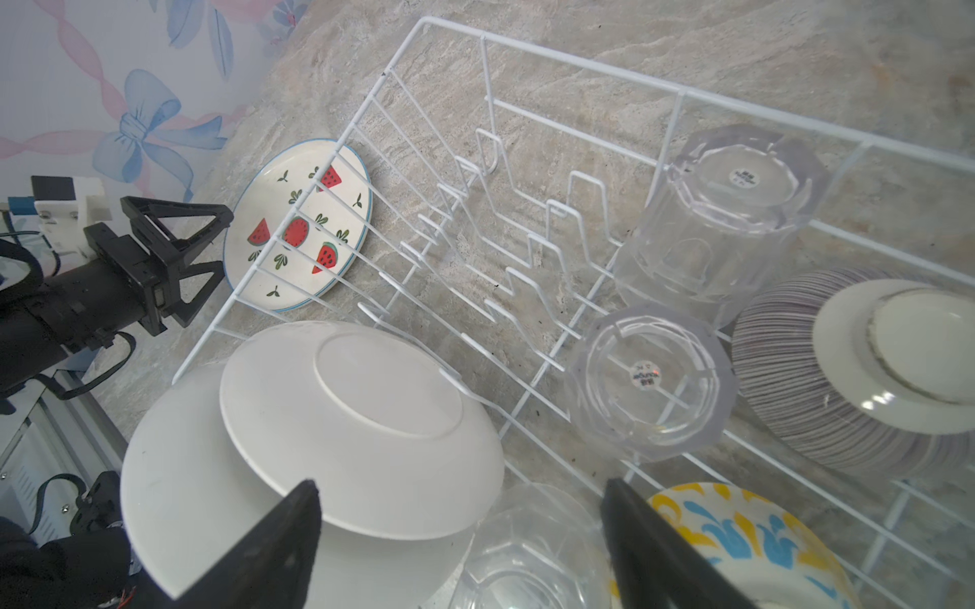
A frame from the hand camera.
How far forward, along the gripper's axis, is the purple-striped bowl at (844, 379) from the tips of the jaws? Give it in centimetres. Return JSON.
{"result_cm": 6.4}
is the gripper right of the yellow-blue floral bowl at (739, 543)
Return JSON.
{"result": false}
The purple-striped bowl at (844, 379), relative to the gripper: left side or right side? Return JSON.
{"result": "right"}
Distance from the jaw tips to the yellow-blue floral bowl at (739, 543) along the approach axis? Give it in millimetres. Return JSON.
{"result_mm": 37}
